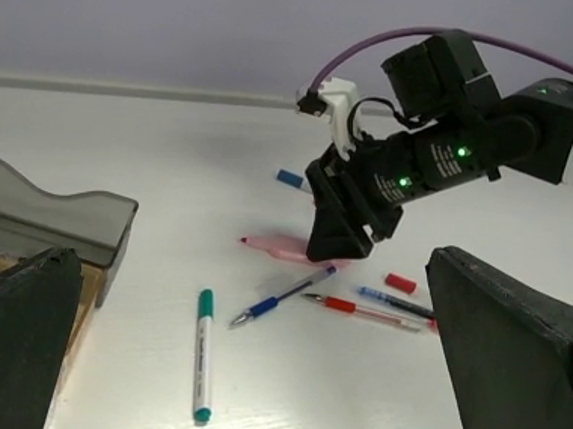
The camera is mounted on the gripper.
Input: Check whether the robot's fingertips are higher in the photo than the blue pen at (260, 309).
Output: Yes.
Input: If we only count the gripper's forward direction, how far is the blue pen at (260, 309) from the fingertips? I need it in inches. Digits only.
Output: 6.9
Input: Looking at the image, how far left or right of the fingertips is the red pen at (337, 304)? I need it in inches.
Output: right 2.6
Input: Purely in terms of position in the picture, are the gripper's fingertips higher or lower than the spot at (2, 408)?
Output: Higher.
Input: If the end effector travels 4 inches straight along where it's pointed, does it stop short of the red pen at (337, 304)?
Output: Yes.
